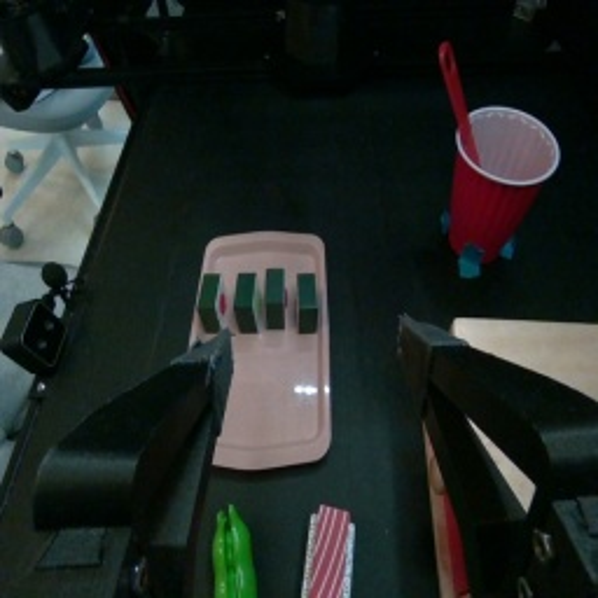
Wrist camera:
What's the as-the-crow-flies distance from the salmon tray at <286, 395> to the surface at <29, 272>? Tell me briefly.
Around 48.6cm.

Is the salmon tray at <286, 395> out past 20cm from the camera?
yes

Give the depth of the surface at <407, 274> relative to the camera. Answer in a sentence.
The camera is 44.5cm from the surface at <407, 274>.

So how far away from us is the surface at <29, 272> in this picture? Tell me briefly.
About 58.6cm.

